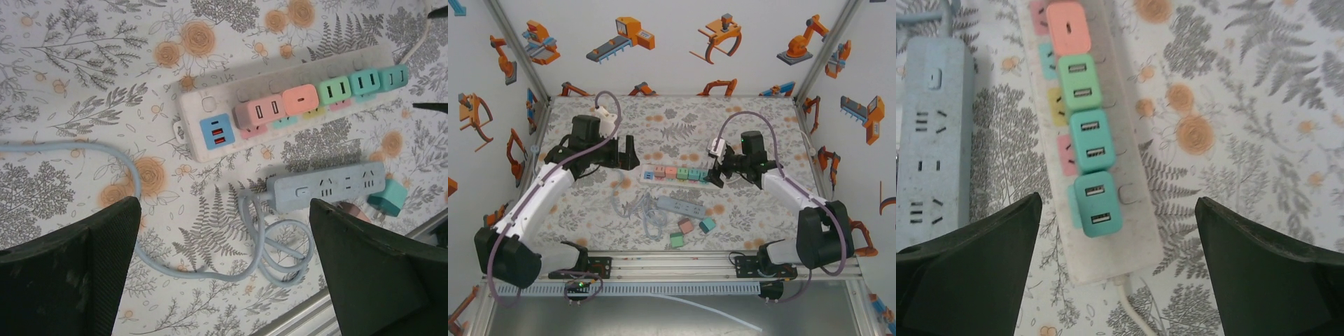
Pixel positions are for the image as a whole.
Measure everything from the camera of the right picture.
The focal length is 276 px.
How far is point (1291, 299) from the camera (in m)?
0.066
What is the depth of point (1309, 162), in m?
0.295
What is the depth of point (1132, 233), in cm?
22.3
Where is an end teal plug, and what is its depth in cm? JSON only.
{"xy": [1095, 207], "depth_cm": 17.6}
